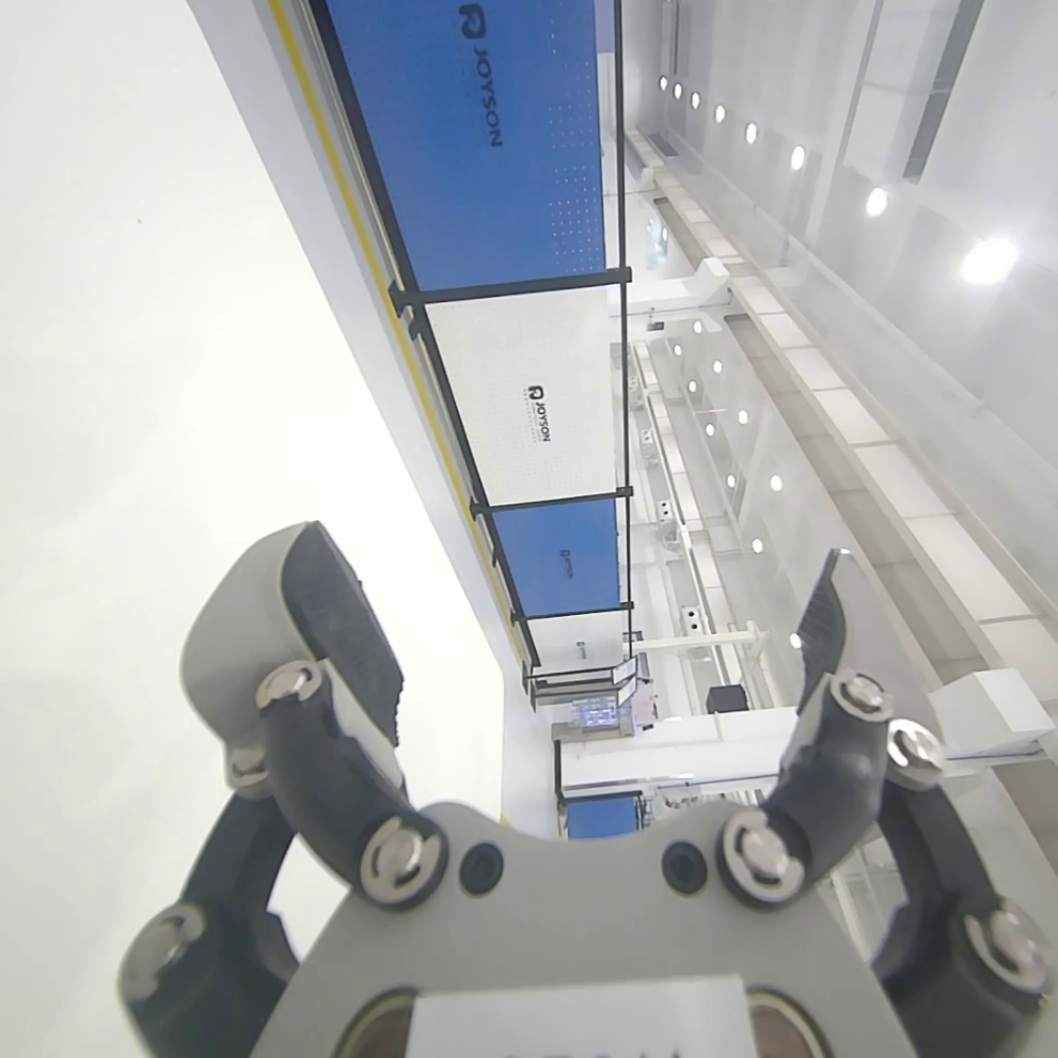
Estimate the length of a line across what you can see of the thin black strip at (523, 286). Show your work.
True size ≈ 98.5 cm
Edge pixels: (403, 300), (631, 274)
Size in the image = sqrt((631 - 403)^2 + (300 - 274)^2) = 229 px
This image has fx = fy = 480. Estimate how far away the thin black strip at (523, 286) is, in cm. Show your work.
Depth = focal length * true size / size in the image = 480 * 98.5 / 229 = 206.5 cm
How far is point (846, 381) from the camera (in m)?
4.37
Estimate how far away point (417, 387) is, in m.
2.21
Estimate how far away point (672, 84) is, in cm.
685.8
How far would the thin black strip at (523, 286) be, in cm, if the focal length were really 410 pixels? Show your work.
Depth = focal length * true size / size in the image = 410 * 98.5 / 229 = 176.4 cm
